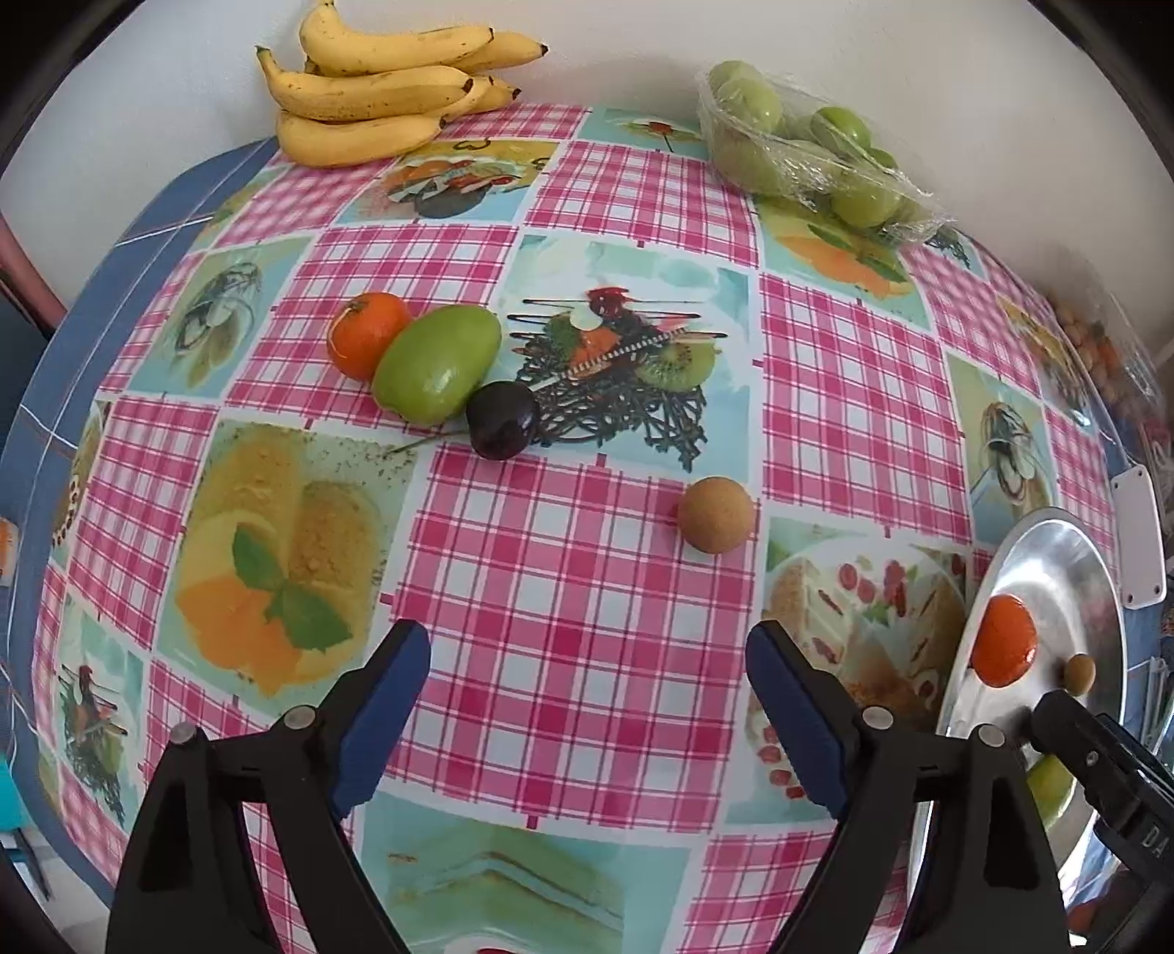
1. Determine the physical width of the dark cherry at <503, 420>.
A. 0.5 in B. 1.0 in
B.
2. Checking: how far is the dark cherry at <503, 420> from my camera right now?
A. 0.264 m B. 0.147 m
B.
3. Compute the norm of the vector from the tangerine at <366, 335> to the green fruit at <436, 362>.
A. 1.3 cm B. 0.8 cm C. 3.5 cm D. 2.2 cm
C.
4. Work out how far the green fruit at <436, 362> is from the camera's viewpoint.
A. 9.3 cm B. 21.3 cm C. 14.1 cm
C.
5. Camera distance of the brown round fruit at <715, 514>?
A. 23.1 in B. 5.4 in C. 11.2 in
B.
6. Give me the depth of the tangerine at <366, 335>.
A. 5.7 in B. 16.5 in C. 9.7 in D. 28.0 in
A.
